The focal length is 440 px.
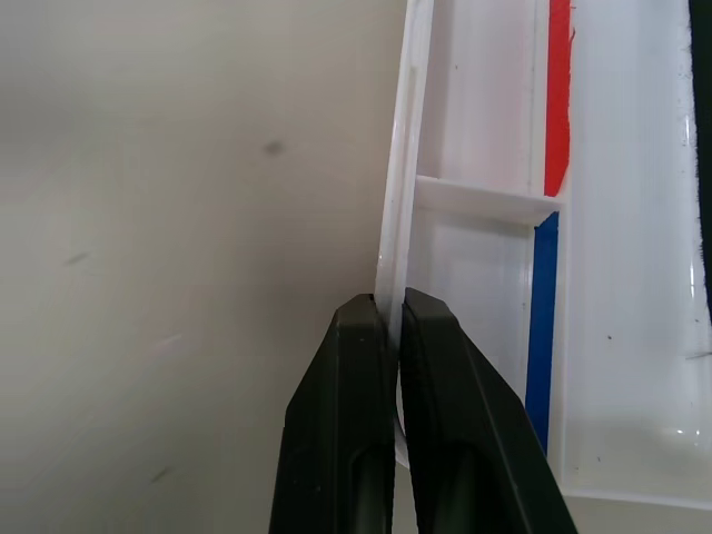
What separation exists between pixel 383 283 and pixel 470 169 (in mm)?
48

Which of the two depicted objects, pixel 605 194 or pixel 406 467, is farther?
pixel 605 194

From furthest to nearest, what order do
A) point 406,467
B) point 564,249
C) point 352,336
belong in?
point 564,249 > point 406,467 > point 352,336

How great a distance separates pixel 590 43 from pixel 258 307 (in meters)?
0.12

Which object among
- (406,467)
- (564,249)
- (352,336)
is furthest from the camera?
(564,249)

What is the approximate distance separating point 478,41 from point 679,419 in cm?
11.5

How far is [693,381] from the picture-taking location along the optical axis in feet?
0.37

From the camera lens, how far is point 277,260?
10.9 cm

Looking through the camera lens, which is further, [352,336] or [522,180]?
[522,180]

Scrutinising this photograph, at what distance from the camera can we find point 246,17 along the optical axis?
122mm

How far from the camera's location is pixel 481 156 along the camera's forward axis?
11.9 cm

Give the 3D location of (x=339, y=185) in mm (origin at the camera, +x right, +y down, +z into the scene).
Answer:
(-3, -21, 112)

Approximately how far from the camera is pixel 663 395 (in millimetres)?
112

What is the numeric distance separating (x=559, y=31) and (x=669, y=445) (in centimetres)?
11.6

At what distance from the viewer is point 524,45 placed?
0.413ft

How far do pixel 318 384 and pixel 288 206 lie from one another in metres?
0.06

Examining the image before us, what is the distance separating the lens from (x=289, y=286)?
0.11 meters

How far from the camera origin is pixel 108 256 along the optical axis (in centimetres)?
10.7

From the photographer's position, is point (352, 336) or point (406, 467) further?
point (406, 467)

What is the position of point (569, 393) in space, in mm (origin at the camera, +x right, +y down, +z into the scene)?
(54, 32, 109)

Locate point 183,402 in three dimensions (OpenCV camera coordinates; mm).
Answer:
(-38, 31, 100)

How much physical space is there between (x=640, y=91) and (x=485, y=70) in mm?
47

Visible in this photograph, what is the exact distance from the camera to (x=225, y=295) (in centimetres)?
10.6
